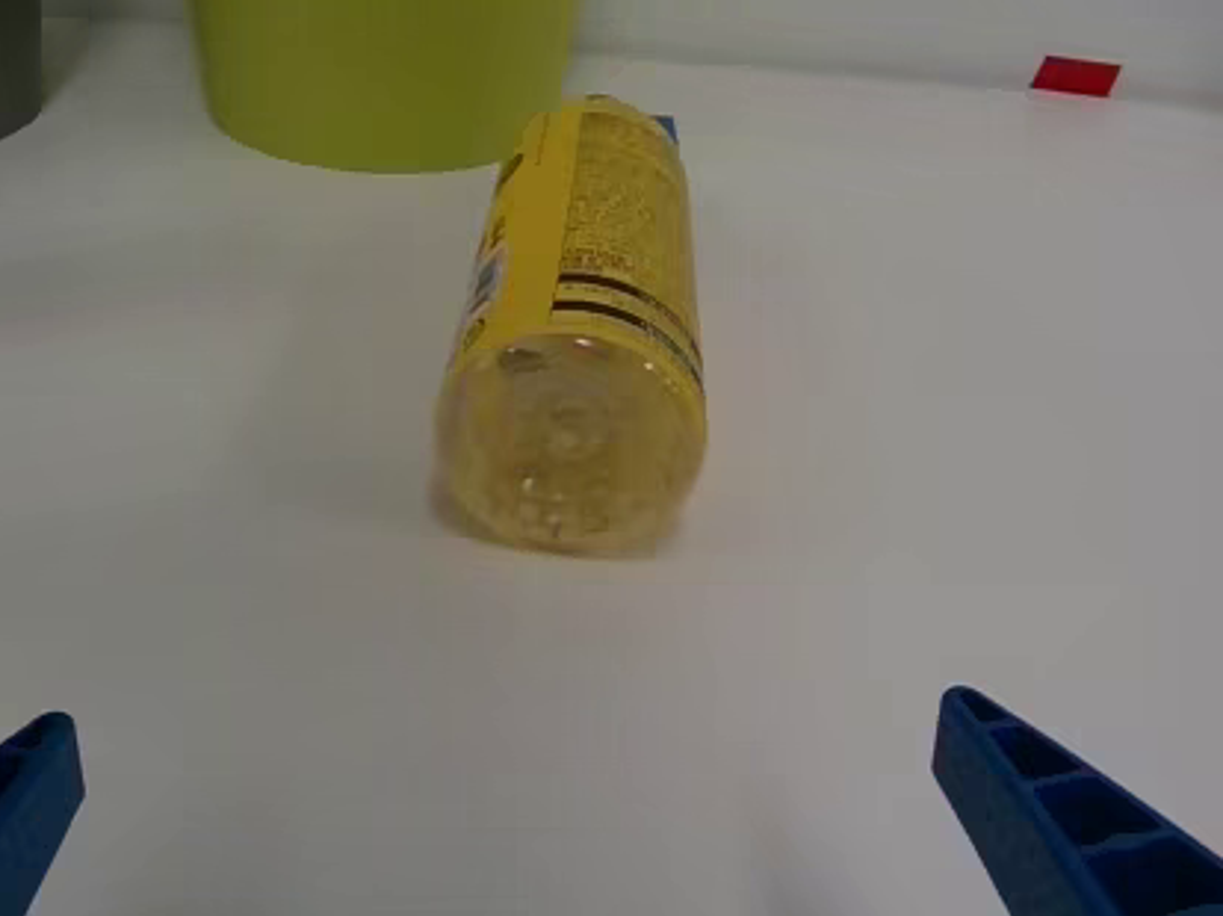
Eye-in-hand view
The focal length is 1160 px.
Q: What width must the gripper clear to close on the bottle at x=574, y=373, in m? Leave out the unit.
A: 0.06
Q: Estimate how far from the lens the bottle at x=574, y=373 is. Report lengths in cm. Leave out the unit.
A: 26
